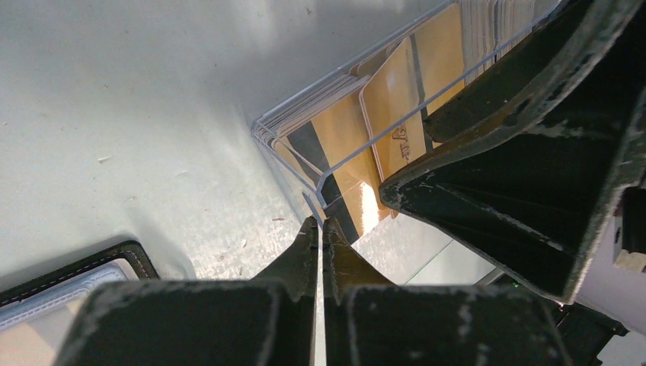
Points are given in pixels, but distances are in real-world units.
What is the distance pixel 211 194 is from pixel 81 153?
0.053 metres

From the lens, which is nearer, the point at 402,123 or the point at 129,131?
the point at 129,131

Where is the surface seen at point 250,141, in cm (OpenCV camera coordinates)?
(-3.6, -2.0, 15.5)

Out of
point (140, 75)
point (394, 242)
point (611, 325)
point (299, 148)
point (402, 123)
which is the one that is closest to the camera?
point (140, 75)

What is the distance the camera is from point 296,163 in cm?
14.6

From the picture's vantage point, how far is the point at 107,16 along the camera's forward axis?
4.18 inches

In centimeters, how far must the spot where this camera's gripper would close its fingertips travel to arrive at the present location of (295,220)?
4.7

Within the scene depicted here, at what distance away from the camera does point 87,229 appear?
13.2 cm

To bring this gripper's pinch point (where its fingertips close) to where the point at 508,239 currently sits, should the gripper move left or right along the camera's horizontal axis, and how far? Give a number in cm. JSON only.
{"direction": "right", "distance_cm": 6.8}

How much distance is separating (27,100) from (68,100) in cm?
1.0

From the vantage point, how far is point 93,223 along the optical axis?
13.2cm

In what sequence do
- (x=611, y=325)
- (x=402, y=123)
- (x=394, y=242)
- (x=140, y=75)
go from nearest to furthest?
1. (x=140, y=75)
2. (x=402, y=123)
3. (x=394, y=242)
4. (x=611, y=325)

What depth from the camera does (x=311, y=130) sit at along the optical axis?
14.4cm

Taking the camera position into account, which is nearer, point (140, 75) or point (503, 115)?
point (503, 115)

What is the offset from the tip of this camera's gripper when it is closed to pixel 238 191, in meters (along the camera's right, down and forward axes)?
(-0.042, -0.015, 0.014)

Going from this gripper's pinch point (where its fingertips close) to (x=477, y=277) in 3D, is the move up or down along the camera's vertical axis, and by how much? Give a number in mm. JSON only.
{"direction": "down", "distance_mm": 98}

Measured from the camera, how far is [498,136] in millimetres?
90

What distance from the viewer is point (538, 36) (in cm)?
12.4

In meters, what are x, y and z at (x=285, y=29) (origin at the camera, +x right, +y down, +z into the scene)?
(-0.017, -0.066, 0.140)

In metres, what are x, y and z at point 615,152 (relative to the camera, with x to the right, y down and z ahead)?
(0.065, -0.007, 0.073)

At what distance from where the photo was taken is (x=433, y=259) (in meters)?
0.318

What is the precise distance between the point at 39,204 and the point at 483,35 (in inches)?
8.71

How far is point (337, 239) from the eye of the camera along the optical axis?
0.112 metres

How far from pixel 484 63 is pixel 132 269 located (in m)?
0.215

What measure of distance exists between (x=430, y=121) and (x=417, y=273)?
0.587 ft

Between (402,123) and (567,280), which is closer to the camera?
(567,280)

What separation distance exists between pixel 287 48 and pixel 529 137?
10.3 cm
